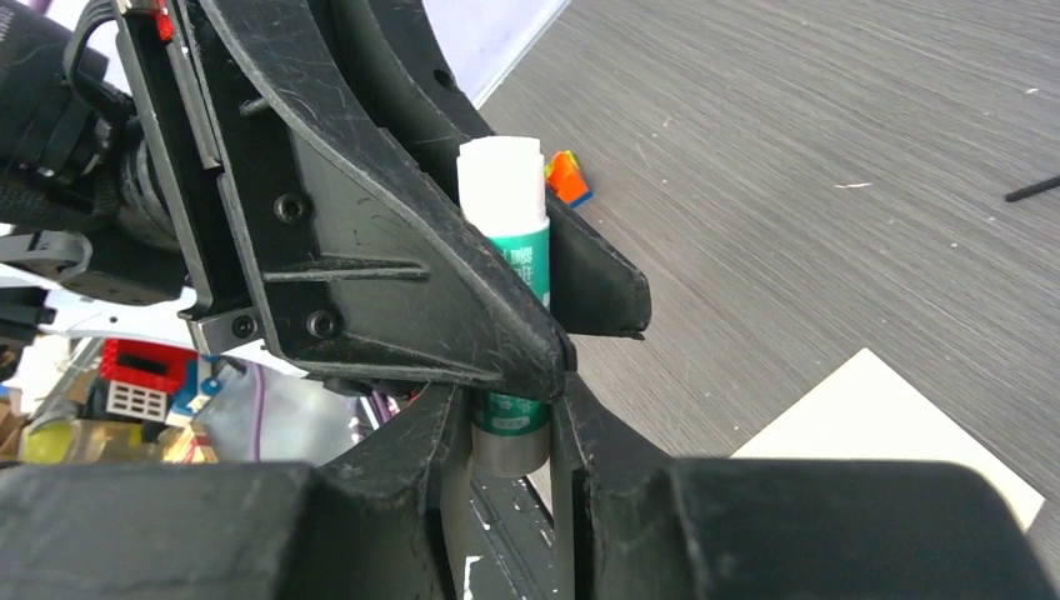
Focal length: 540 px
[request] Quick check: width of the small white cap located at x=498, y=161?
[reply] The small white cap located at x=498, y=161: about 1.7 cm.
